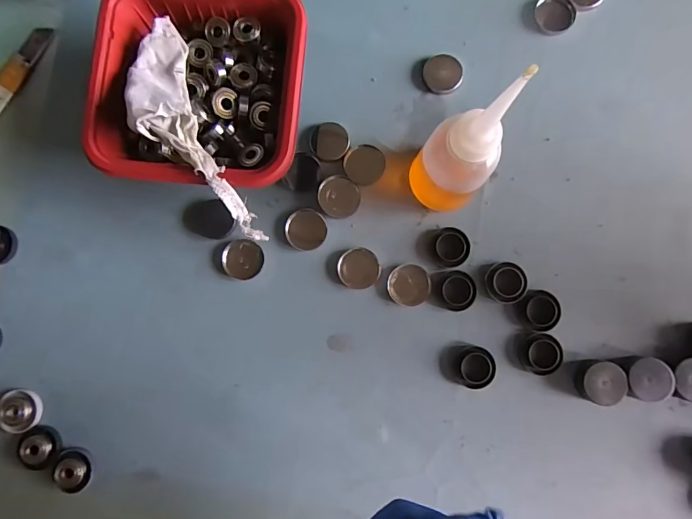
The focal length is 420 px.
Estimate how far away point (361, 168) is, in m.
0.344
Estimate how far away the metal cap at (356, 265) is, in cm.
34.3
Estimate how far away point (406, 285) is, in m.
0.338
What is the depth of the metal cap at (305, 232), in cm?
34.6
